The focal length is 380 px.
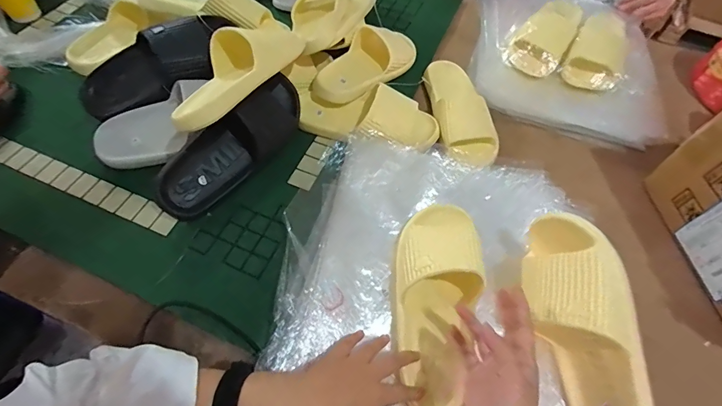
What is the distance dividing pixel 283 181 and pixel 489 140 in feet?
1.123

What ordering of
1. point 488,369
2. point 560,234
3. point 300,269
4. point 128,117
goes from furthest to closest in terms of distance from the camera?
point 128,117 > point 300,269 > point 560,234 > point 488,369

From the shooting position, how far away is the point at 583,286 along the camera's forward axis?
1.330 feet

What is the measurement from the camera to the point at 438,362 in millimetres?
447

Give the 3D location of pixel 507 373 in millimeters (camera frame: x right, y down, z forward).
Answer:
(129, 149, 340)

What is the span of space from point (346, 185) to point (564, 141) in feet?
1.344

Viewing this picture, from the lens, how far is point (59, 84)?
2.162ft

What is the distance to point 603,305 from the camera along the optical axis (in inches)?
15.57

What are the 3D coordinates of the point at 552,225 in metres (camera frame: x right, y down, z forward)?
(0.232, 0.027, 0.466)

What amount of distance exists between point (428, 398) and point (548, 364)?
154mm

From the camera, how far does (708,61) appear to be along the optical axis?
730 mm

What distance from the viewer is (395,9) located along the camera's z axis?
0.819 m

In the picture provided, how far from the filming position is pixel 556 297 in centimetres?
42.1

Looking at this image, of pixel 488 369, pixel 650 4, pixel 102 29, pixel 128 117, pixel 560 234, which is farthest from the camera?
pixel 650 4

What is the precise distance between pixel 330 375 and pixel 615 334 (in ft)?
0.956

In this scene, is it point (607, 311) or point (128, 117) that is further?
point (128, 117)

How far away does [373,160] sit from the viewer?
0.572m

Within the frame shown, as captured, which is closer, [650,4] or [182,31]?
[182,31]

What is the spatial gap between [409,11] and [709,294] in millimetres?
711

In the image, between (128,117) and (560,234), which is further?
(128,117)

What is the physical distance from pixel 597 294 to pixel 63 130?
0.793 meters

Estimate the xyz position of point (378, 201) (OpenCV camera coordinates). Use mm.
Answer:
(25, -2, 552)

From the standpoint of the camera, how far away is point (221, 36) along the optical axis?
541 mm
